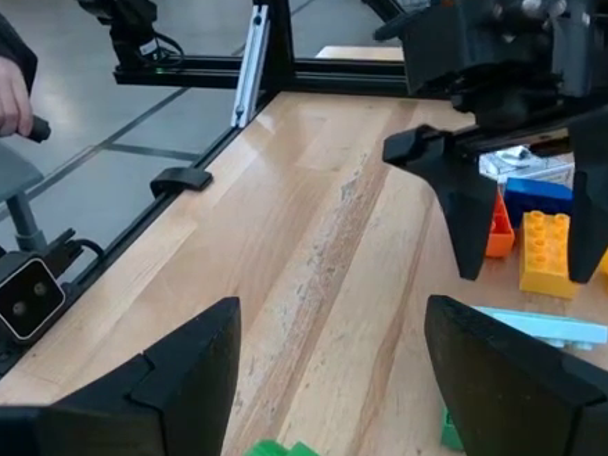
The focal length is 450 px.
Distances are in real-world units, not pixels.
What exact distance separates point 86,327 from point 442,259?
0.846ft

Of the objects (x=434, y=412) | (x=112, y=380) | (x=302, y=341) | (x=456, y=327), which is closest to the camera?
(x=112, y=380)

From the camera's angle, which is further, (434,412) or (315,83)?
(315,83)

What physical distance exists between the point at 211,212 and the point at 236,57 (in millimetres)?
353

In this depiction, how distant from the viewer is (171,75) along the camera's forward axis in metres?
0.66

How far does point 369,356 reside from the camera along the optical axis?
10.61 inches

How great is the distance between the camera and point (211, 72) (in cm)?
64.7

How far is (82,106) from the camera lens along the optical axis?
9.301ft

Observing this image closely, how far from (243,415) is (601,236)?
20.2 centimetres

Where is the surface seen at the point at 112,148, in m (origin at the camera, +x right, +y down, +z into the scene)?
(-1.001, -0.412, 2.314)

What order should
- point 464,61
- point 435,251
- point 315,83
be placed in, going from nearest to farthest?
point 464,61
point 435,251
point 315,83

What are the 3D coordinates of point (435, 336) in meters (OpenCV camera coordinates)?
(0.029, 0.024, 0.100)

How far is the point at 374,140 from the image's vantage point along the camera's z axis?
479mm

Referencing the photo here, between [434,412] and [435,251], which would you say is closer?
[434,412]

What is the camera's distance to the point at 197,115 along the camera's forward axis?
100.28 inches

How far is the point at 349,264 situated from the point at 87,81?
11.225ft

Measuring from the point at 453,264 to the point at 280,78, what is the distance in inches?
14.84

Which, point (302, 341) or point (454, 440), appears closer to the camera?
point (454, 440)

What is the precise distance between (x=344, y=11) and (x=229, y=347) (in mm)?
3982

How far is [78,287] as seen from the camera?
1.096 ft

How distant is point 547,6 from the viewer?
20.9 cm

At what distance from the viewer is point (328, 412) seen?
24.3 centimetres

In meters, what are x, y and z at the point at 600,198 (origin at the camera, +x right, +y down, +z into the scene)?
(0.135, -0.013, 0.208)
